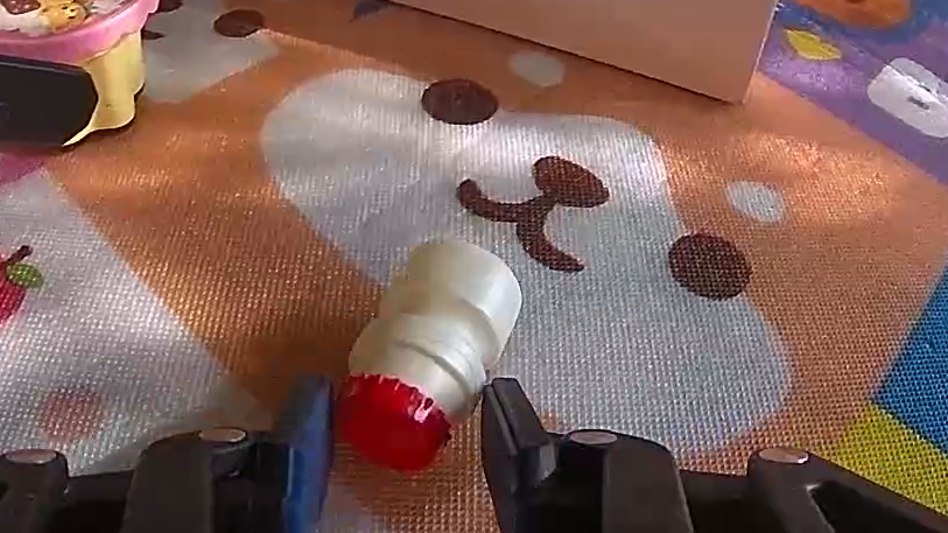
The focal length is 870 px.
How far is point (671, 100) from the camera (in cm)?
25.9
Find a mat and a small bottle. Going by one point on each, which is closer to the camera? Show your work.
Mat: pixel (624, 151), depth ≈ 24.0 cm
Small bottle: pixel (437, 337), depth ≈ 13.7 cm
Depths: 13.7 < 24.0
Closer to the camera: small bottle
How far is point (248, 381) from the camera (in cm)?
17.7
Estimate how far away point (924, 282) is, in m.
0.207
